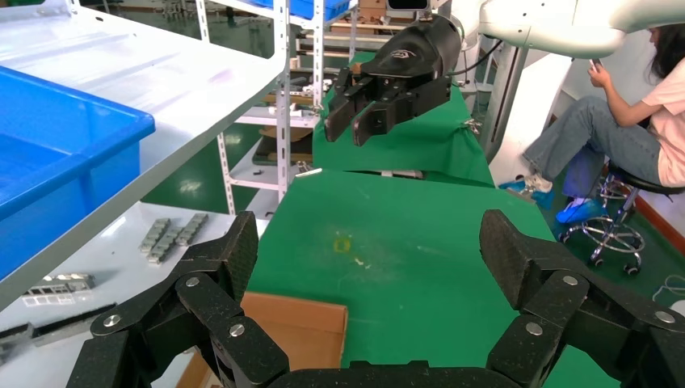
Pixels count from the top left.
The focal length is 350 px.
Q: Going by depth from the camera, is the point at <442, 16> the nearer one relative to the seated person at <631, 111>?
A: Yes
Q: How far apart, point to point, are the point at <86, 211> and the seated person at <631, 111>? Give it in centimeters.
A: 198.4 cm
Q: In terms of depth, which comes first from the camera: the point at <86, 211> or the point at <642, 262>?
A: The point at <86, 211>
Q: Measure the point at <442, 16> to the point at <156, 34>, straight line. Give it in centimeters.
A: 52.8 cm
Q: Quick one: depth of the point at <156, 34>? Give it in centimeters.
A: 64.6 cm
Q: What distance is the point at <292, 305> from the camera at? Give it in centimeters.
A: 52.1 cm
Q: Determine whether the point at <72, 139> or the point at <52, 335> is closer to the camera.
A: The point at <72, 139>
